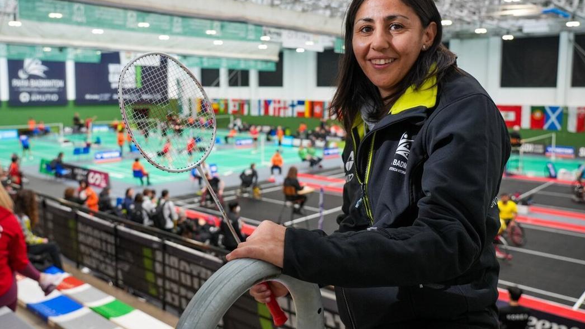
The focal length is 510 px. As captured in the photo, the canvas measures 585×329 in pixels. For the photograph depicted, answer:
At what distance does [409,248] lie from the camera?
3.32ft

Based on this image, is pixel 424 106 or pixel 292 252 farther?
pixel 424 106

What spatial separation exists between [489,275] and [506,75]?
32.1 meters

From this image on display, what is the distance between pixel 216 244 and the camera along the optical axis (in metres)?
10.0

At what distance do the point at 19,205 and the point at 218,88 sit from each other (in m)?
38.5

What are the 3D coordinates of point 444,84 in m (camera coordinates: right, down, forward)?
(0.38, -0.20, 1.29)

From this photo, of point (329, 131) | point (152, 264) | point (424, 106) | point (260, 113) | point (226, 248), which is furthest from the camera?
point (260, 113)

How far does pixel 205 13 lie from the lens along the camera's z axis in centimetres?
1584

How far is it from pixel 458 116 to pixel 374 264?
0.38 m

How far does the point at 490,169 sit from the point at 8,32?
21.9m

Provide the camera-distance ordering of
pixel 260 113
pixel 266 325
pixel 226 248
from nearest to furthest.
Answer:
pixel 266 325, pixel 226 248, pixel 260 113

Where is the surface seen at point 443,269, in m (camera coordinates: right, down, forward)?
(0.30, 0.21, 1.03)

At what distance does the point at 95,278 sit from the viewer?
25.0 feet

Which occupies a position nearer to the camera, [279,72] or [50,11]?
[50,11]

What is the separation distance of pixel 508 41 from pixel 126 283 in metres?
28.3

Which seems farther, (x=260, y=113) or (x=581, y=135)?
(x=260, y=113)

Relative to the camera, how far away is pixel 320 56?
38.4 m

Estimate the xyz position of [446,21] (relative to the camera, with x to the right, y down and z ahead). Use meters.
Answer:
(4.69, -4.37, 15.71)

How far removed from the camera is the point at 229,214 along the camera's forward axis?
1130 centimetres

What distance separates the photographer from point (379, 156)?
1.34m

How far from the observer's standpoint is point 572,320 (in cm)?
637

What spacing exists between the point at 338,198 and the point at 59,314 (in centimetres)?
1390

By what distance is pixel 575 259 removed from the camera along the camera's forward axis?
12.2 m
